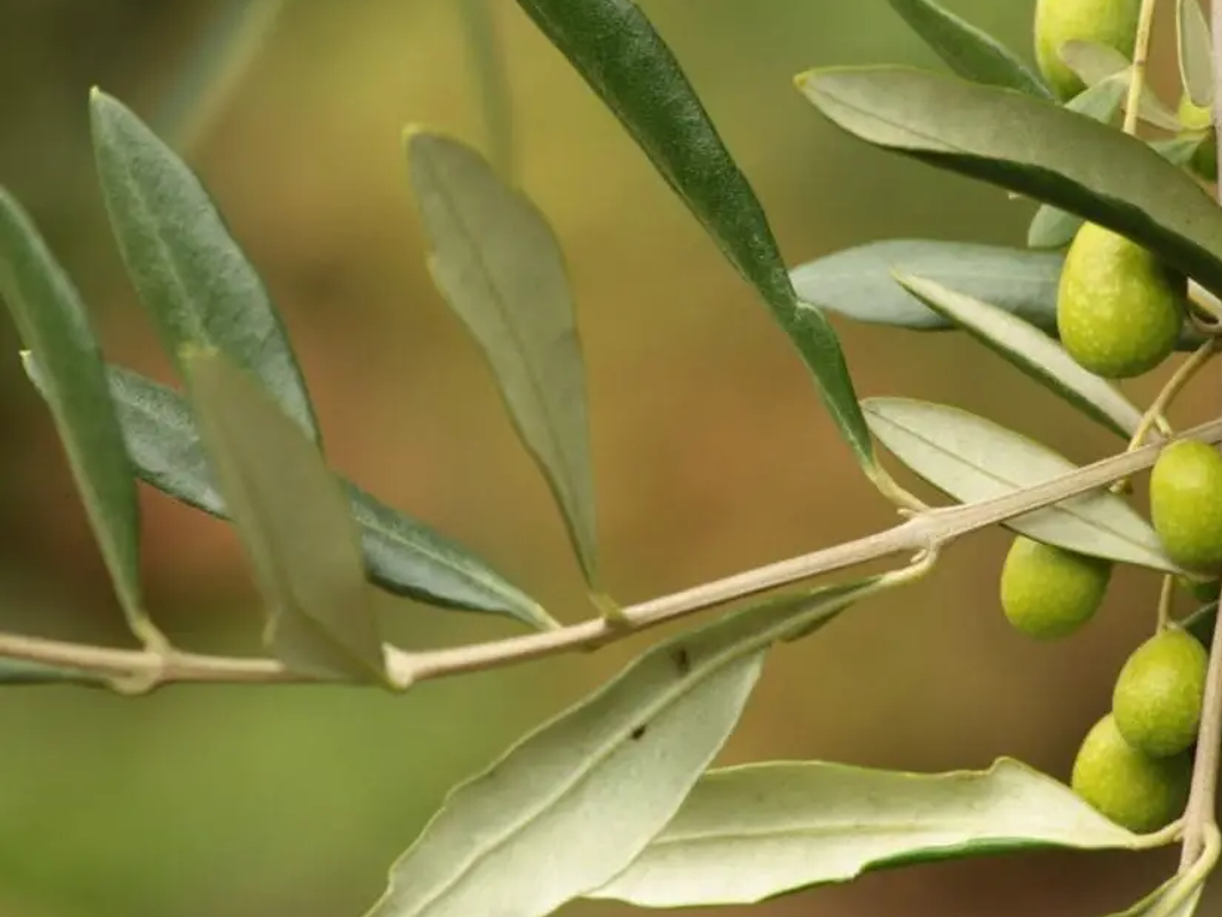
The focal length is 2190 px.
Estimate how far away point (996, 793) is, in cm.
24.2
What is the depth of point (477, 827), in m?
0.219
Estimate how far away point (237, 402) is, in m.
0.189
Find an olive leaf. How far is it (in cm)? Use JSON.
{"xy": [846, 827], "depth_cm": 23.9}
